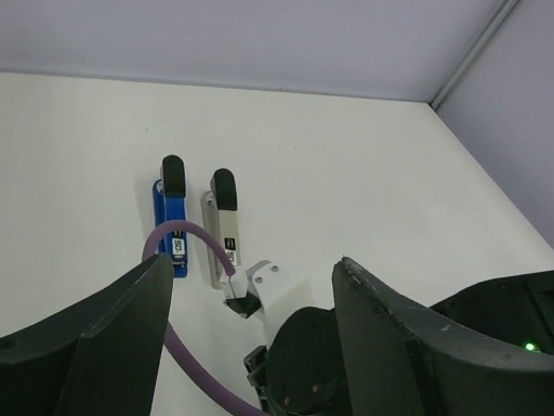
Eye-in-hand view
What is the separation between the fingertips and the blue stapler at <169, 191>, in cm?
37.7 cm
